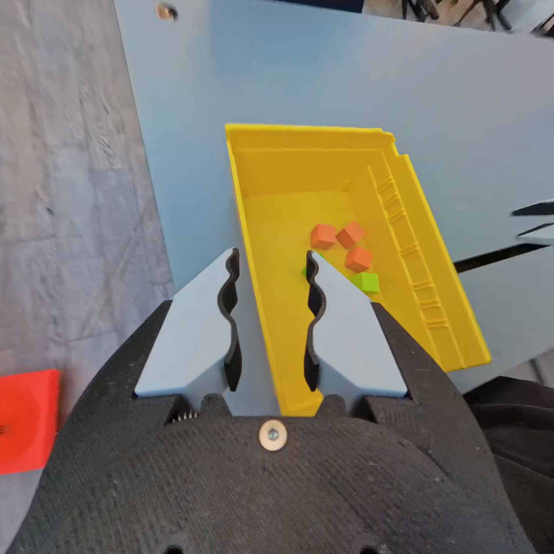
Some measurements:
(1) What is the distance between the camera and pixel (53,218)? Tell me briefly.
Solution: Somewhere near 1004 millimetres.
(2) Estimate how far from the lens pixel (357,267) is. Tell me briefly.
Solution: Depth: 323 millimetres.
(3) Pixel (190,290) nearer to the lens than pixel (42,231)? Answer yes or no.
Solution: yes
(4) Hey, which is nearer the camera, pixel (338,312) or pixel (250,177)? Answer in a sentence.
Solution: It looks like pixel (338,312) is nearer.
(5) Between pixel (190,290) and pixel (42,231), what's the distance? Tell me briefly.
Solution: Looks like 1314 millimetres.
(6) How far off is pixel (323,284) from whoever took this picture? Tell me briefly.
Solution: Maybe 104 millimetres.
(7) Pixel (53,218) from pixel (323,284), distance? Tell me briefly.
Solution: About 1359 millimetres, straight-line.
